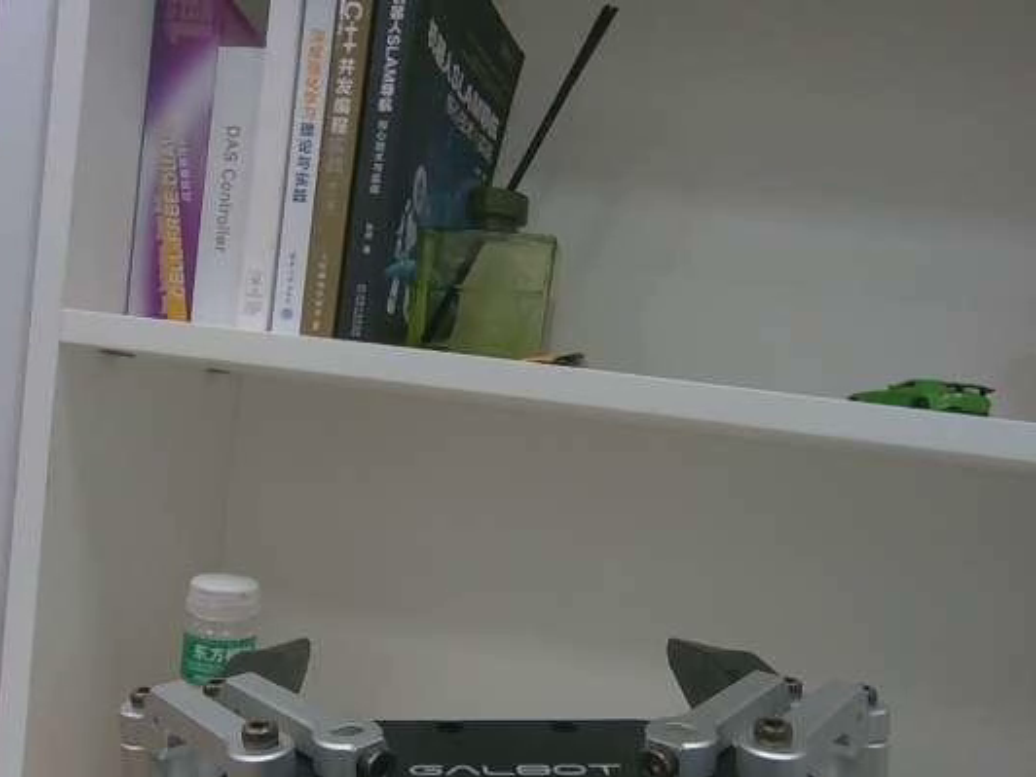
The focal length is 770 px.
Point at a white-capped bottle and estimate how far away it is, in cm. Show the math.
Pixel: (219, 628)
Endpoints: (183, 626), (256, 634)
Span in the image = √((256 - 183)² + (634 - 626)²) = 73 px
True span ≈ 4.1 cm
Depth = focal length × true span / span in the image = 770 × 4.1 / 73 = 43.2 cm
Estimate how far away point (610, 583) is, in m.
0.61
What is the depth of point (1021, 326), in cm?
55.9
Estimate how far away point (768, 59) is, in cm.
57.5
